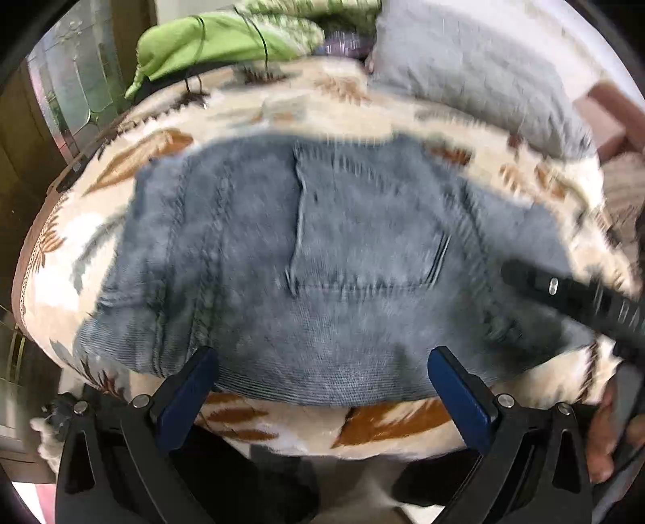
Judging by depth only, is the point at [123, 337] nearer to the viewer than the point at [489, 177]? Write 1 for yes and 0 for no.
1
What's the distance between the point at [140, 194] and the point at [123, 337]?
12.0 centimetres
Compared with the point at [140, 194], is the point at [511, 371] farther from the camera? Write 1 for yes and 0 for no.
0
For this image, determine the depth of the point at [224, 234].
14.1 centimetres
